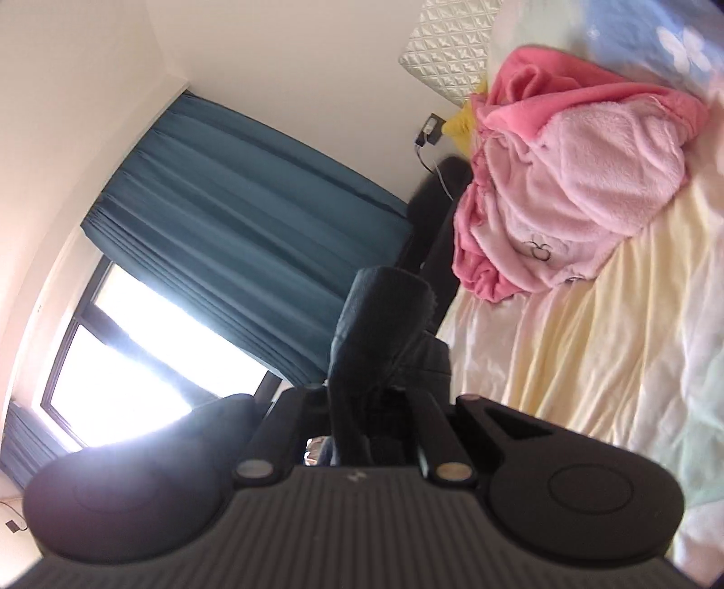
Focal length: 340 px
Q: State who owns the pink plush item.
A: Can't tell from the photo.
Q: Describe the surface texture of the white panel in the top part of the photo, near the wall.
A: It has a raised, quilted-looking pattern of small repeating diamond shapes.
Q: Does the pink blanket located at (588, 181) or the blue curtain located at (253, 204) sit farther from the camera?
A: blue curtain
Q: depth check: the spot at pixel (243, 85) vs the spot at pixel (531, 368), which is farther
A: spot at pixel (243, 85)
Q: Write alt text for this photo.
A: A tilted view from a black gripper shows a bedroom with a pink plush cloth on a pastel bed and blue curtains over a bright window.
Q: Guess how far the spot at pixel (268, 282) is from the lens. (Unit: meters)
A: 1.7
